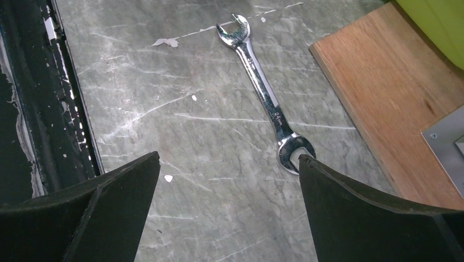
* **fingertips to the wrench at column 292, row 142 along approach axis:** 4.0 inches
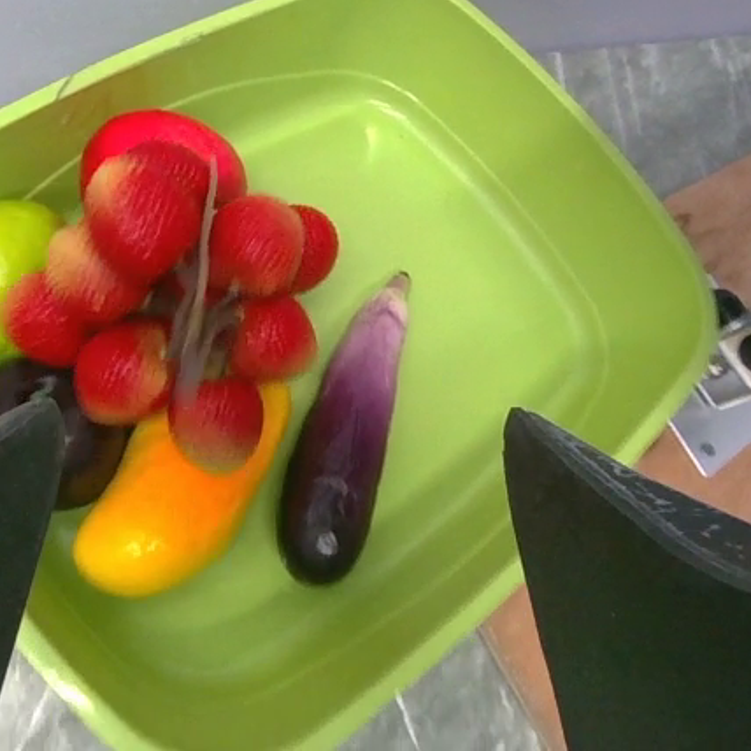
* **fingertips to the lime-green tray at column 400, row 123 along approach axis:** 12.4 inches
